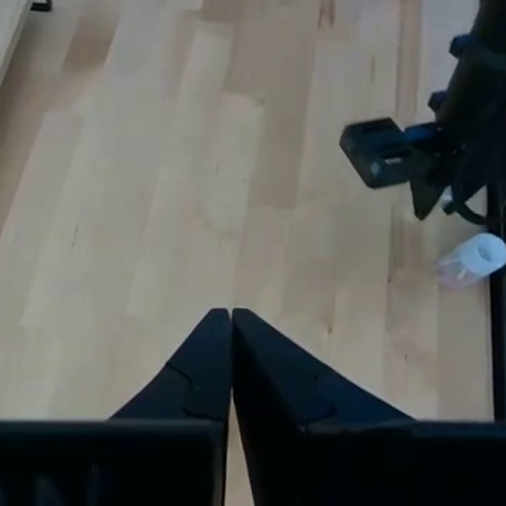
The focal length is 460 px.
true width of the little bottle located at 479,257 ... 3 centimetres
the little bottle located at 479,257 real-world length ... 6 centimetres
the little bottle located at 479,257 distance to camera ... 38 centimetres
